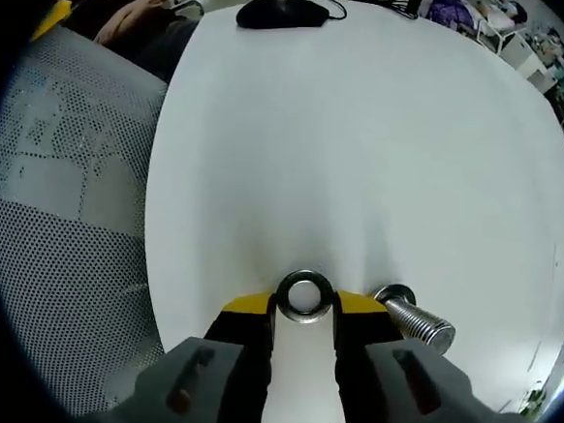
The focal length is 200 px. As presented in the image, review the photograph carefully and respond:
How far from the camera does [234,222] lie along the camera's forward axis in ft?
0.451

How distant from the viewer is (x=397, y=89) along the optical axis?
0.479 ft

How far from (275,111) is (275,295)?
0.445 ft

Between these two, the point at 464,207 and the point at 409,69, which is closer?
the point at 464,207

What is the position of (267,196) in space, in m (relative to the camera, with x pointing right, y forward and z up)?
(-0.010, 0.138, 0.010)

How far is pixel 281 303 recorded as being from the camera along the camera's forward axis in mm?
124

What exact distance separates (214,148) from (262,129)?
0.040 metres

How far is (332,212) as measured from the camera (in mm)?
134

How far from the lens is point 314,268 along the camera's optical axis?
0.424ft

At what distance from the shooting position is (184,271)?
0.442ft

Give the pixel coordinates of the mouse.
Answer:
(282, 12)

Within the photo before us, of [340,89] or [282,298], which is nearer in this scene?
[282,298]

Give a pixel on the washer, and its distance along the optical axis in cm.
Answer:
(304, 296), 12.7 cm

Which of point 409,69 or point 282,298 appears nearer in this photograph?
point 282,298

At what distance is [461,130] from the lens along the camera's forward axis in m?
0.135

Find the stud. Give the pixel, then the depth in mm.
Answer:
[416,321], 71 mm

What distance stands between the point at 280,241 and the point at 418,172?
0.119 metres

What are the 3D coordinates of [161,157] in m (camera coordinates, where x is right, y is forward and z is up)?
(-0.106, 0.151, 0.046)

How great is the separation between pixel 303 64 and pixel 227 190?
0.451 ft

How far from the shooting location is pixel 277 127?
0.146 meters
